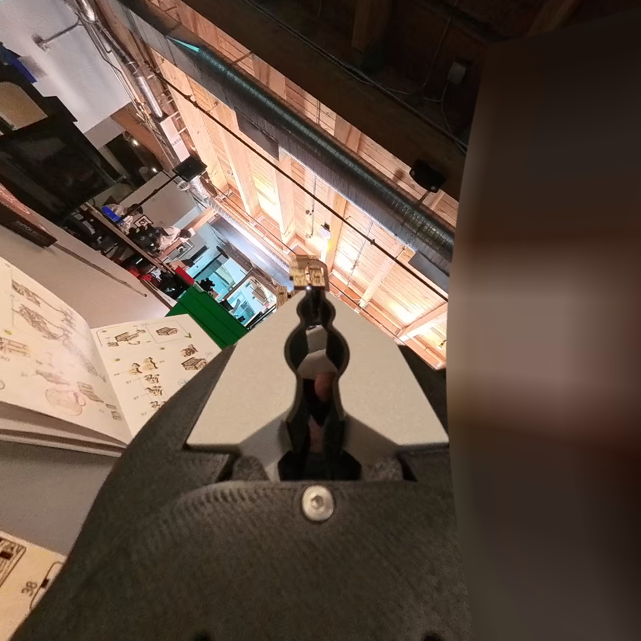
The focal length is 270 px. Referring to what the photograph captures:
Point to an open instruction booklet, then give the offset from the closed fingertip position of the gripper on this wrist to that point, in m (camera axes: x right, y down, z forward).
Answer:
(69, 364), offset (-0.147, 0.041, 0.006)

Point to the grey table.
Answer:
[86,287]

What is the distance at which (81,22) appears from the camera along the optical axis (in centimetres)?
445.1

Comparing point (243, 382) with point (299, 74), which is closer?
point (243, 382)

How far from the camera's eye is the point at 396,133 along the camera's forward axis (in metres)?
2.360

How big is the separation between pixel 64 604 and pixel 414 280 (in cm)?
507.3

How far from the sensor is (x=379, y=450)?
6.6cm

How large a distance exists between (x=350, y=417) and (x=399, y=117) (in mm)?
3010

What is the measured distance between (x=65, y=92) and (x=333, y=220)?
5.480 m

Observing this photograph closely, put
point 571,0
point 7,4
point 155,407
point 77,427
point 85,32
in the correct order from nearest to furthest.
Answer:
point 77,427 < point 155,407 < point 571,0 < point 7,4 < point 85,32

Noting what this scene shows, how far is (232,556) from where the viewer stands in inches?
1.72

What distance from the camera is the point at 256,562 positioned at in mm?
43

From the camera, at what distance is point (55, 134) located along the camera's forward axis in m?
1.449

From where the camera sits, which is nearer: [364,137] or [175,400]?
[175,400]

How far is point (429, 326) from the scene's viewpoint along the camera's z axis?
4979 mm

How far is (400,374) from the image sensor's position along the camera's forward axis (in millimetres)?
84

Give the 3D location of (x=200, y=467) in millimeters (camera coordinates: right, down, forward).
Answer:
(-26, 32, 59)

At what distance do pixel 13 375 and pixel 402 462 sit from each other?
0.161 m

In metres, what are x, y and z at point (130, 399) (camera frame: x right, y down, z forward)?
(-0.134, 0.056, 0.189)
